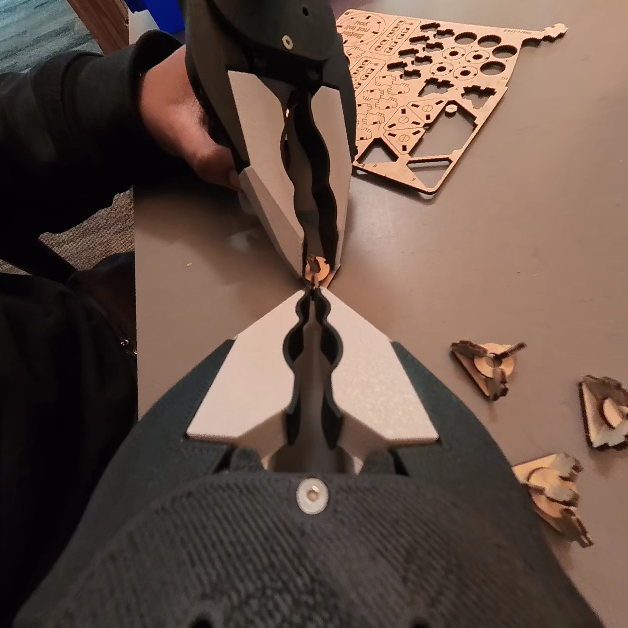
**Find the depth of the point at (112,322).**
28.0 cm

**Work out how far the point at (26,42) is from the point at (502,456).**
396.7 cm

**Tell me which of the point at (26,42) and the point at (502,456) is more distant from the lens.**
The point at (26,42)

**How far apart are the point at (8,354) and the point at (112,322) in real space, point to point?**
11.0 cm

